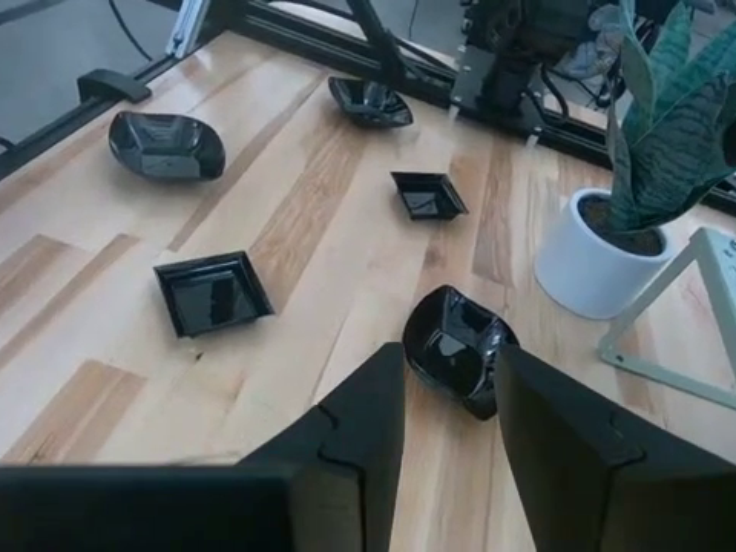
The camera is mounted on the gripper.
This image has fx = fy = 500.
Seen from the camera, the glossy black mini plate at pixel (213, 293) lies at a depth of 33.9cm.
The left-right offset of the glossy black mini plate at pixel (213, 293) with respect to the end effector is 14.1cm left.
